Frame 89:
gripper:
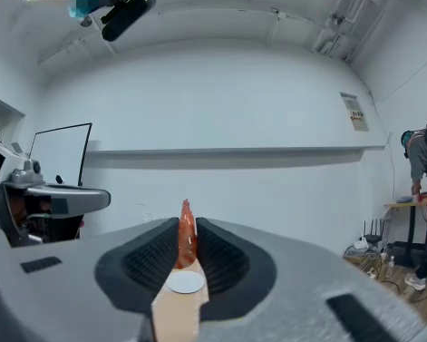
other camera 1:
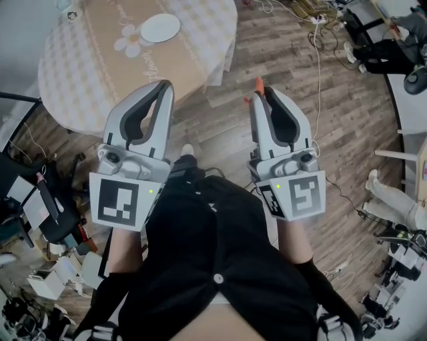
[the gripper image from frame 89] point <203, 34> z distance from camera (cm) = 131
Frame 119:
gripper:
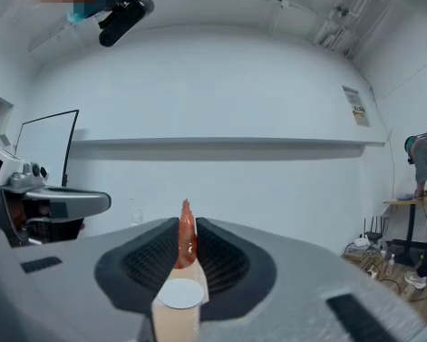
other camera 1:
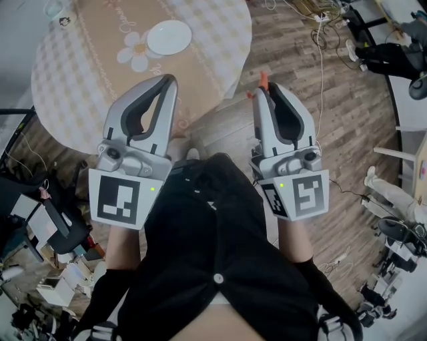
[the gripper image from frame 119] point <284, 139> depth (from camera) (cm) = 107
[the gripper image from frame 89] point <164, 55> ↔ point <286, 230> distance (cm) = 234
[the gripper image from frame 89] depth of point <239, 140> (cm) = 114
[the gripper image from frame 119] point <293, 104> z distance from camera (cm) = 110
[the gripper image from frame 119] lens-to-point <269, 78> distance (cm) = 111
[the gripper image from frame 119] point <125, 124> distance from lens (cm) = 94
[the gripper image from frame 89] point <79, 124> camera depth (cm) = 92
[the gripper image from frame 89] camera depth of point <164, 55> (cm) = 127
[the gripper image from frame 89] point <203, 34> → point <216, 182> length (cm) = 190
